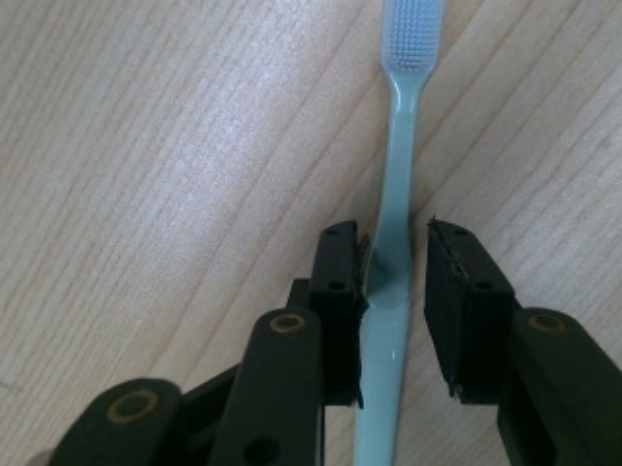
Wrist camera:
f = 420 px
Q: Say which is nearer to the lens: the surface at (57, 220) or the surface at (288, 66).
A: the surface at (288, 66)
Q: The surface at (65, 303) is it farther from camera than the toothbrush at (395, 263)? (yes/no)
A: yes
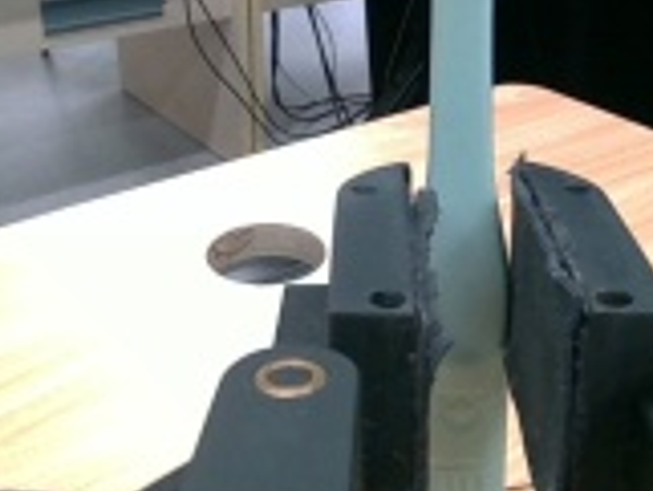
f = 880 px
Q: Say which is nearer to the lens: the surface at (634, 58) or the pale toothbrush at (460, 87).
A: the pale toothbrush at (460, 87)
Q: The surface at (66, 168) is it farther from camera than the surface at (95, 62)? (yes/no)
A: no
